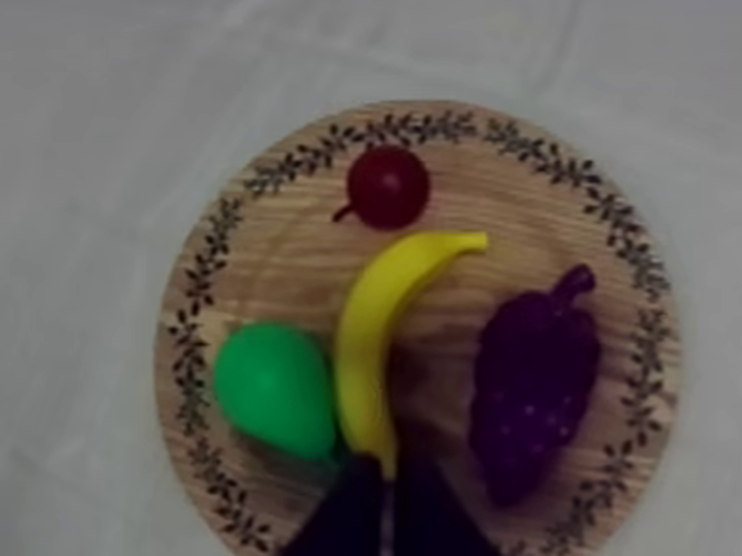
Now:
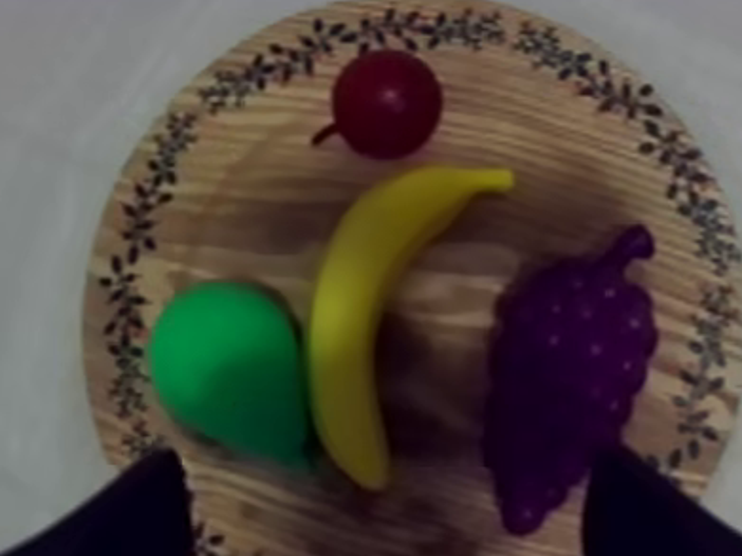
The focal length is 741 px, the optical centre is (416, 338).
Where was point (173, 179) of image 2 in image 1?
[226, 250]
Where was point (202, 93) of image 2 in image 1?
[246, 184]
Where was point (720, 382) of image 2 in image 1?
[659, 384]
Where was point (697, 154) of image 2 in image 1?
[630, 210]
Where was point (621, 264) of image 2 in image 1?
[569, 297]
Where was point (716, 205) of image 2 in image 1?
[648, 248]
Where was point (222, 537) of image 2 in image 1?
[269, 526]
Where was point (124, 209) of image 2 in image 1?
[187, 274]
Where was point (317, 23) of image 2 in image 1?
[333, 127]
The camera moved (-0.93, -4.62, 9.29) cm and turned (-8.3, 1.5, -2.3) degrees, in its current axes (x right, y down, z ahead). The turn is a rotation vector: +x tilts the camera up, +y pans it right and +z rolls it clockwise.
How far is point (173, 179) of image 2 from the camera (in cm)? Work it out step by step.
Match in image 1: (226, 250)
Lens distortion: too large to triangulate
Estimated depth ≈ 33.4 cm
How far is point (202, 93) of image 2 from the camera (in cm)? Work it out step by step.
Match in image 1: (246, 184)
Lens distortion: too large to triangulate
Estimated depth ≈ 33.4 cm
